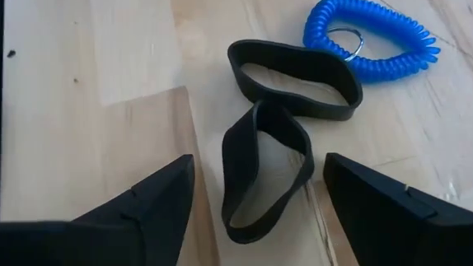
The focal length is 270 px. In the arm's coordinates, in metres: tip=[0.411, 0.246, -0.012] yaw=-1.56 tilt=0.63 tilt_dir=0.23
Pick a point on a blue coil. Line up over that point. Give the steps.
Blue coil: pixel (347, 7)
Where the gripper would land: (265, 163)
Gap right in the picture: about 0.037 m
Gap up in the picture: about 0.064 m
Picture right, in the arm's axes = (cos(yaw), sin(yaw)) = (cos(-1.56), sin(-1.56)) = (0.011, -1.000)
Picture up, in the arm's axes = (-sin(yaw), cos(yaw)) = (1.000, 0.011)
Move = gap right * picture right + gap up * picture up = 0.037 * (0.011, -1.000) + 0.064 * (1.000, 0.011) = (0.064, -0.036) m
Target = tip + move = (0.411, 0.246) + (0.064, -0.036) = (0.475, 0.210) m
Length of the move = sqrt(0.064^2 + (-0.036)^2) = 0.073 m
Lined up already (within 0.02 m)? 0.073 >= 0.02, so no
